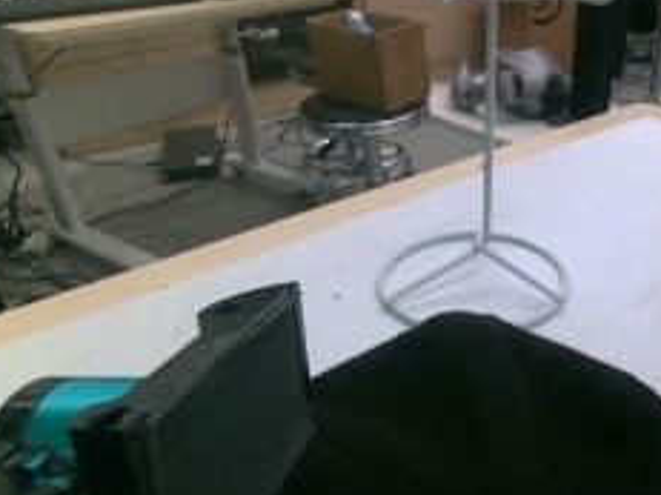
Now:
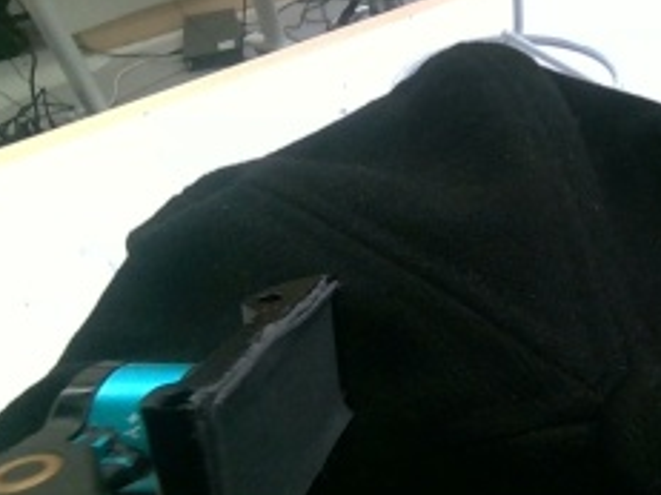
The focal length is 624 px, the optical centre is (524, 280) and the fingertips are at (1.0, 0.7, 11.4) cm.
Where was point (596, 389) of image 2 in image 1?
out of view
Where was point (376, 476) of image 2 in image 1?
out of view
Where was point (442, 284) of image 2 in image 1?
out of view
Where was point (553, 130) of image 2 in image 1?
[511, 408]
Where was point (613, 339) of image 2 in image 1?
out of view
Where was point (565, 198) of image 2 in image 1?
[518, 465]
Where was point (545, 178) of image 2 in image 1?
[506, 452]
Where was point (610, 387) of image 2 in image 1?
out of view
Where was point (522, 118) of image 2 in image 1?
[492, 399]
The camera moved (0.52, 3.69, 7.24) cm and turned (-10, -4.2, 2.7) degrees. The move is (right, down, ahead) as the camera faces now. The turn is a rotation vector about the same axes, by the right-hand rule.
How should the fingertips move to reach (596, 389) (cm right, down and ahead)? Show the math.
Match in image 1: out of view, so can't triangulate
Depth by eye ≈ 10.3 cm
Right of the camera = (x − centre x) × depth / focal length = (596 − 524) × 10.3 / 624 = 1.2 cm
Down from the camera = (y − centre y) × depth / focal length = (389 − 280) × 10.3 / 624 = 1.8 cm
From the fingertips = (right, down, depth) − fingertips = (1.2, 1.8, 10.3) − (1.0, 0.7, 11.4) = (0.2, 1.1, -1.1) cm
Between the fingers? yes
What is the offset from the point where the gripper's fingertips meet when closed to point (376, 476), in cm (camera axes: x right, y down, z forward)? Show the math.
Match in image 1: out of view, so can't triangulate
Depth by eye ≈ 10.3 cm
Right of the camera = (x − centre x) × depth / focal length = (376 − 524) × 10.3 / 624 = -2.4 cm
Down from the camera = (y − centre y) × depth / focal length = (476 − 280) × 10.3 / 624 = 3.2 cm
From the fingertips = (right, down, depth) − fingertips = (-2.4, 3.2, 10.3) − (1.0, 0.7, 11.4) = (-3.4, 2.5, -1.1) cm
Between the fingers? no
